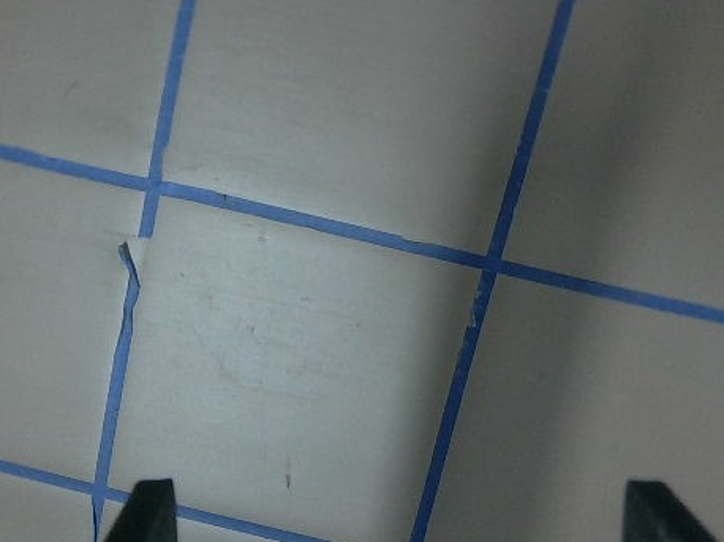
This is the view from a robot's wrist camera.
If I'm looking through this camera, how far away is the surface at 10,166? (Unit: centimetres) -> Its depth is about 50.3cm.
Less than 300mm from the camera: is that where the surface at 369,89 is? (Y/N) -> N.
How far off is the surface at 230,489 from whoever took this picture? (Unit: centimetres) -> 55.3cm, roughly.
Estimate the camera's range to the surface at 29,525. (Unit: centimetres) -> Looks like 56.6cm.
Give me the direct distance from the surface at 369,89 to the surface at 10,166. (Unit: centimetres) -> That's roughly 25.7cm.
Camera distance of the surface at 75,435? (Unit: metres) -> 0.548m, roughly.
